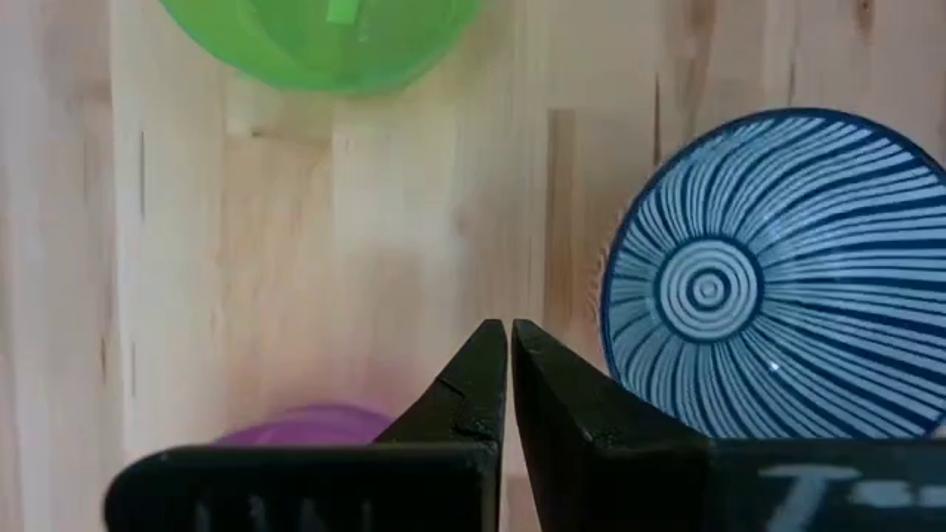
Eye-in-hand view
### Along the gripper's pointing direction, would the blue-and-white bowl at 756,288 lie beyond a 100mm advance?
no

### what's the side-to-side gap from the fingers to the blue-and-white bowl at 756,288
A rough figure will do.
I'd say 105mm right.

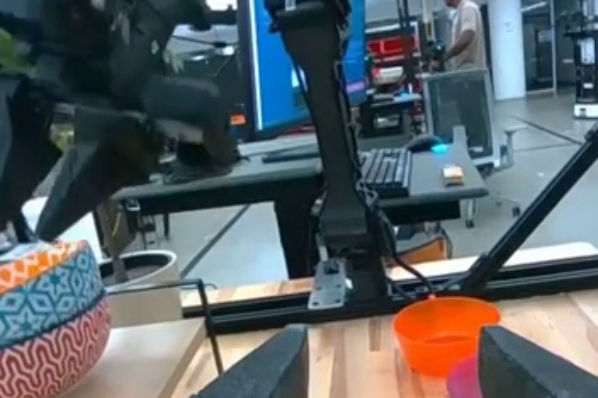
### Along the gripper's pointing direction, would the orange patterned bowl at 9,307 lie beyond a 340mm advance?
no

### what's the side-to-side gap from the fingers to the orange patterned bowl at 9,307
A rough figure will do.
I'd say 198mm left.

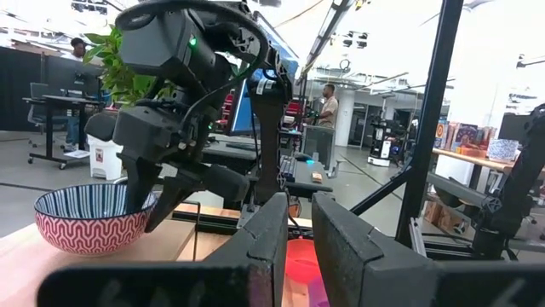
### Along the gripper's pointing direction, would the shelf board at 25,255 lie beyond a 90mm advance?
yes

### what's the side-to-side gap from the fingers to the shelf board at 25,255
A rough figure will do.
I'd say 278mm left.

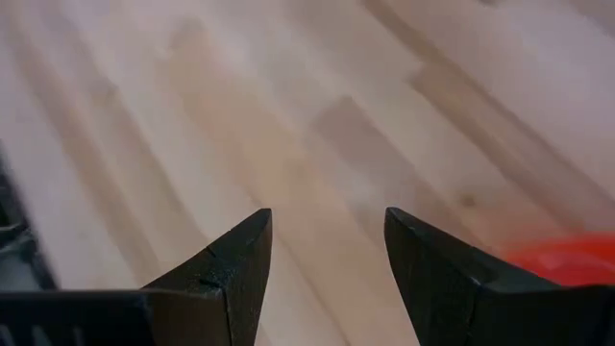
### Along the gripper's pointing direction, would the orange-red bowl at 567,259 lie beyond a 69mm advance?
no

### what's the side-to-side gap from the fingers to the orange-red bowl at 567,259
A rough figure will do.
I'd say 119mm right.

